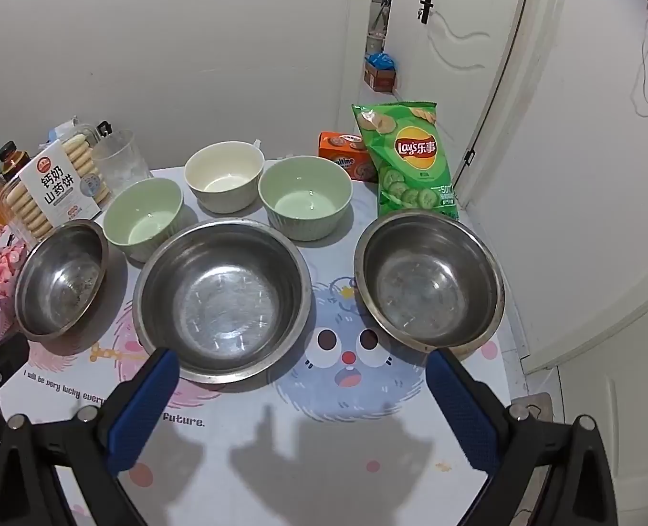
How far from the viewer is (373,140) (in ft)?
1.141

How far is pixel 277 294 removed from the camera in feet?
1.029

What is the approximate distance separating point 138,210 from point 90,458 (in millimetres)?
391

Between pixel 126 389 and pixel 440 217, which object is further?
pixel 440 217

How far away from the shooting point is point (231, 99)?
0.853m

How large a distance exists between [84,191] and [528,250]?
4.595ft

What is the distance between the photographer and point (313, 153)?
1089 mm

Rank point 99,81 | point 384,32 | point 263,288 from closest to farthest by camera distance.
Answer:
point 263,288
point 99,81
point 384,32

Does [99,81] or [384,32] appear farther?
[384,32]

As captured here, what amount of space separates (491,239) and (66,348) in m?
1.537

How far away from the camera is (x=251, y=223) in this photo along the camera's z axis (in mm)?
314

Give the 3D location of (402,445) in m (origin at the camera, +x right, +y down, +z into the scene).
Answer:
(0.082, 0.181, 0.244)

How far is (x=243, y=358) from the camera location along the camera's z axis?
0.280m

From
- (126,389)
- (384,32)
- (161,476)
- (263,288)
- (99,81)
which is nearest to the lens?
(126,389)

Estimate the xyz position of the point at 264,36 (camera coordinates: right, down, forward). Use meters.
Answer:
(-0.165, -0.690, 0.684)

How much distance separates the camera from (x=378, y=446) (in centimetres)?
24.3

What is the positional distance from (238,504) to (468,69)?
1.621 m

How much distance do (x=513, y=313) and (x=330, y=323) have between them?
3.770 feet

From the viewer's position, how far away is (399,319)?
320 millimetres

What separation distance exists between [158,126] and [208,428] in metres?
1.046

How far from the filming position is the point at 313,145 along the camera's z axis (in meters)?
1.058

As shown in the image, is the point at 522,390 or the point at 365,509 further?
the point at 522,390

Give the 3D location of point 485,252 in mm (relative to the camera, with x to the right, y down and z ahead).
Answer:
(198, -13, 321)
